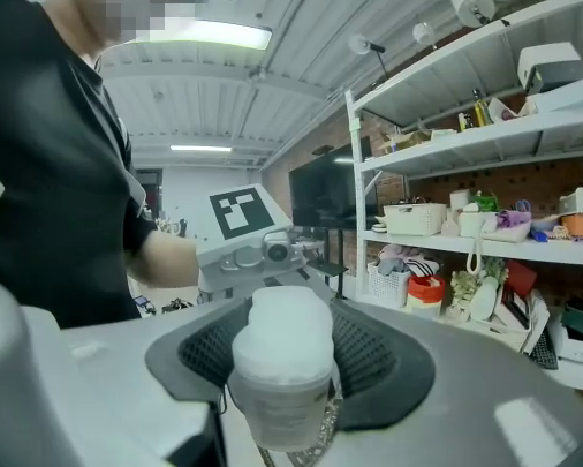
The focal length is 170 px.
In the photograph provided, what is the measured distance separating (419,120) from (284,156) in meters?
2.922

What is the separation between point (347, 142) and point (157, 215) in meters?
4.940

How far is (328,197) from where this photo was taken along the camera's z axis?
1.489 metres

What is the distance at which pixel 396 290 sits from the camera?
0.843 m

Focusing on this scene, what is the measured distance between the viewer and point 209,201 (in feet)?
0.519

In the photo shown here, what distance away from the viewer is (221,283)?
14.6 cm

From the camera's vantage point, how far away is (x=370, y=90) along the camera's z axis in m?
1.400

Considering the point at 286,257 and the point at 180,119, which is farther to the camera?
the point at 180,119

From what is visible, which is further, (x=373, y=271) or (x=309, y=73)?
(x=309, y=73)

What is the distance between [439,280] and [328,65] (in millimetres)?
2256

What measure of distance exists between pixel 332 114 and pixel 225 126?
6.445 ft

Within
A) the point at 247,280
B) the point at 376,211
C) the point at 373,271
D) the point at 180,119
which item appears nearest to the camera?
the point at 247,280

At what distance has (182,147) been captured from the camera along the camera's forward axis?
276.4 centimetres

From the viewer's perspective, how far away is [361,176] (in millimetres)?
965

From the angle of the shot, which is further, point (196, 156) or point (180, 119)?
point (196, 156)

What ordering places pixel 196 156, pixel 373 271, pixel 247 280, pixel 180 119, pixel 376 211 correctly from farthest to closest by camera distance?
pixel 196 156, pixel 180 119, pixel 376 211, pixel 373 271, pixel 247 280

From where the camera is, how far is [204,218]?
149 millimetres

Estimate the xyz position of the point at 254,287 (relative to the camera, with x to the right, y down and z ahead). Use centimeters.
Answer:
(-3.2, 4.8, 14.9)

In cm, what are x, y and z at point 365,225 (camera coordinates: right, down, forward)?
(44.5, -4.3, 100.0)

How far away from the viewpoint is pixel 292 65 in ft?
4.704

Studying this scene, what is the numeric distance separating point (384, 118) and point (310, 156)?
65.76 inches

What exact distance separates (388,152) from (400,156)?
176 mm

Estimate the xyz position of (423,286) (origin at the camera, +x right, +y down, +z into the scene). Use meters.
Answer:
(0.603, 0.256, 0.687)
